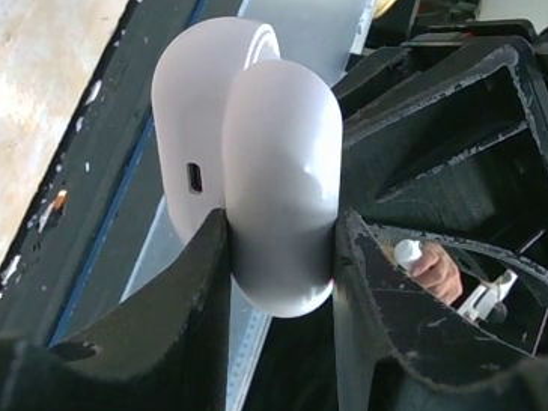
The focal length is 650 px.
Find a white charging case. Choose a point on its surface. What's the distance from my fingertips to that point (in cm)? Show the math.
Where the fingertips would meet: at (286, 228), depth: about 14.9 cm
White charging case: at (246, 113), depth: about 12.1 cm
Forward = object depth - fingertip depth = 12.1 - 14.9 = -2.8 cm
Right of the fingertips: about -0.7 cm
Down from the fingertips: about -2.5 cm
Distance = sqrt(forward^2 + right^2 + down^2) = sqrt((-2.8)^2 + (-0.7)^2 + (-2.5)^2) = 3.8 cm
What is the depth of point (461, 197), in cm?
20.0
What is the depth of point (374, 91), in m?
0.218
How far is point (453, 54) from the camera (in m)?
0.196
